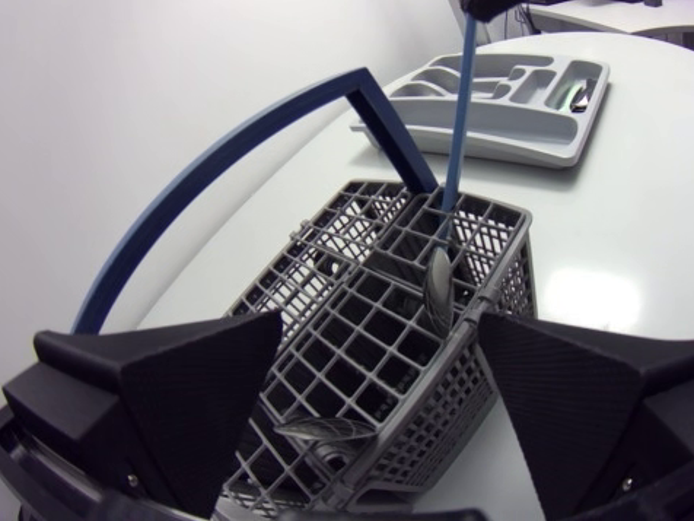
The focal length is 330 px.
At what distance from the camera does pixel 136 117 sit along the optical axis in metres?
0.491

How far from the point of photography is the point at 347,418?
0.421 feet

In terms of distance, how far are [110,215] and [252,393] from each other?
24.15 inches

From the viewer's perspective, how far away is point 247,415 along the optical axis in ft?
0.273

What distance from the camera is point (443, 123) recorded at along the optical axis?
1.500 ft

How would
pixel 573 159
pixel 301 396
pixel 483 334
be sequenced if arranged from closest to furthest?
pixel 483 334, pixel 301 396, pixel 573 159

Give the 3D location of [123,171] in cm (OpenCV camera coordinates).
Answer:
(-43.0, -15.6, 50.7)

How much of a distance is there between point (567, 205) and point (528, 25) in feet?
3.934

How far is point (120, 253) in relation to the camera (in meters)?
0.099

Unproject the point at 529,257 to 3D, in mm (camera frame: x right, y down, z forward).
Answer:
(100, 0, 162)

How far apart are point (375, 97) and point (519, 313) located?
0.478 feet

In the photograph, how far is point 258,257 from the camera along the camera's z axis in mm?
493

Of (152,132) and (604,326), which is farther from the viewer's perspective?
(152,132)

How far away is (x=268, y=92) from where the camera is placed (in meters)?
0.648

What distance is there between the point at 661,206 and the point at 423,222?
250 mm

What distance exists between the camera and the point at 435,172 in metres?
0.410

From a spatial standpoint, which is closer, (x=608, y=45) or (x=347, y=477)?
(x=347, y=477)

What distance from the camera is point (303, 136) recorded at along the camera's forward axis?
736 mm

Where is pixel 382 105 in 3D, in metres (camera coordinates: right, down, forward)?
(0.017, -0.078, 0.153)

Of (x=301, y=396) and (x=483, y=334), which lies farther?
(x=301, y=396)

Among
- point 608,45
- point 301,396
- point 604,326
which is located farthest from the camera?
point 608,45

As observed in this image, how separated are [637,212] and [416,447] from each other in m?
0.279

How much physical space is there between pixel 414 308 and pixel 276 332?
2.95 inches
